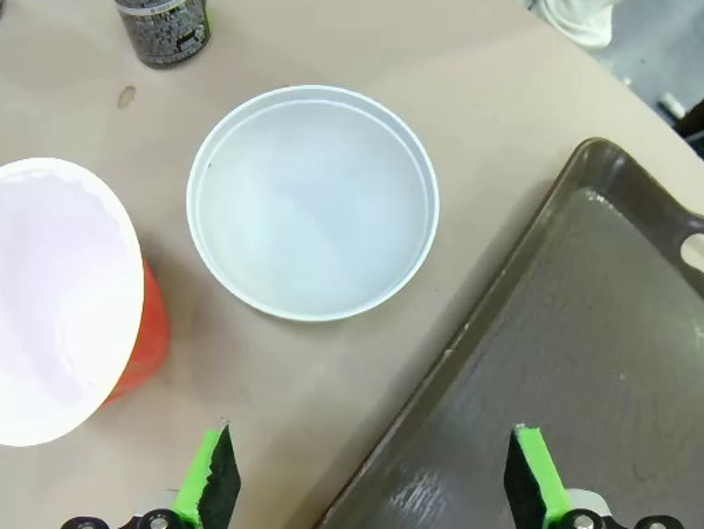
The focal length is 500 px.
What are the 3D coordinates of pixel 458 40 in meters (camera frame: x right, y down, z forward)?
(0.070, -0.151, 0.306)

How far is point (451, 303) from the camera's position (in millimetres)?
262

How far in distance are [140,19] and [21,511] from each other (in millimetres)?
277

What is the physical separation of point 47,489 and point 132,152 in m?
0.196

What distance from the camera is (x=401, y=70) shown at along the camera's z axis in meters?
0.295

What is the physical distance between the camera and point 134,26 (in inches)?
9.24

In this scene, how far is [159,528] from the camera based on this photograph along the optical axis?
0.283ft

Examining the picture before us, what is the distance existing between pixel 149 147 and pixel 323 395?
170mm

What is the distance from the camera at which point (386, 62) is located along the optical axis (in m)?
0.295

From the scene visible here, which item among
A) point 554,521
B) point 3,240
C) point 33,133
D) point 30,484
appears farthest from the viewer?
point 33,133

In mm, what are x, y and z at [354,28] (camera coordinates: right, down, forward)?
(1, -154, 300)

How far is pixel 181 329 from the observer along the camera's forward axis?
0.801 ft

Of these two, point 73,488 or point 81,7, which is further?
point 81,7

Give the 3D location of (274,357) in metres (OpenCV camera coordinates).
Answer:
(-0.039, 0.046, 0.246)

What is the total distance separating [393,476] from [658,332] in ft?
0.612

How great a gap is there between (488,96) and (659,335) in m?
0.186

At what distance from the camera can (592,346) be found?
26.2 cm

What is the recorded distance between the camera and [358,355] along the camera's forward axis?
0.250 meters

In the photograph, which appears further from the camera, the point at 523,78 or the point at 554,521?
the point at 523,78

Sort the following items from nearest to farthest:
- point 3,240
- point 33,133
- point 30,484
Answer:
1. point 3,240
2. point 30,484
3. point 33,133

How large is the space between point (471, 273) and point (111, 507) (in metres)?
0.233

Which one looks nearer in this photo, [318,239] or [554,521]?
[554,521]

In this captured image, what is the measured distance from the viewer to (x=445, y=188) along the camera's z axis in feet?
0.911
